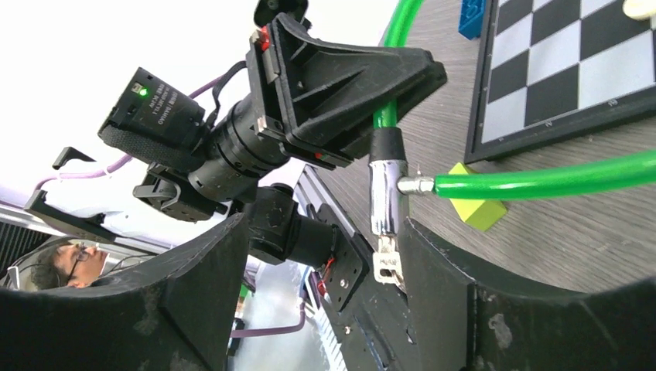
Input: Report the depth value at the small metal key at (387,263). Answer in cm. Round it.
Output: 16 centimeters
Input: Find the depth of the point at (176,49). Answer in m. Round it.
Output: 0.61 meters
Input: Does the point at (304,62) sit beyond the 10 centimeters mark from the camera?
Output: Yes
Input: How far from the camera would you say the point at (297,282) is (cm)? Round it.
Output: 54 centimeters
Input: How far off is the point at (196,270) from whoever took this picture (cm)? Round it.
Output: 9 centimeters
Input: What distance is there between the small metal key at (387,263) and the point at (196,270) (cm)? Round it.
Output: 10 centimeters
